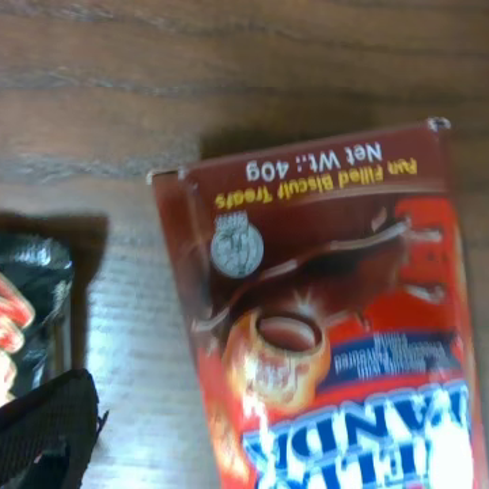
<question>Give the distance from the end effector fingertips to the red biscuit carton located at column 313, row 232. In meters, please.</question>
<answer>About 0.037 m.</answer>
